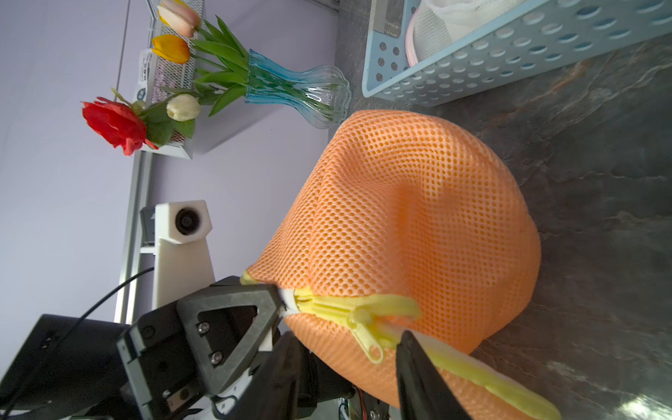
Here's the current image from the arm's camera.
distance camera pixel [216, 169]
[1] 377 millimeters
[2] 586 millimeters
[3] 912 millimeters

2

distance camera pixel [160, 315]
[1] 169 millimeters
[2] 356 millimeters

1

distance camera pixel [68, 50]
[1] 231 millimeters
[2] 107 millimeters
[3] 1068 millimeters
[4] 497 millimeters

4

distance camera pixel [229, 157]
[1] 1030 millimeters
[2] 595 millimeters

2

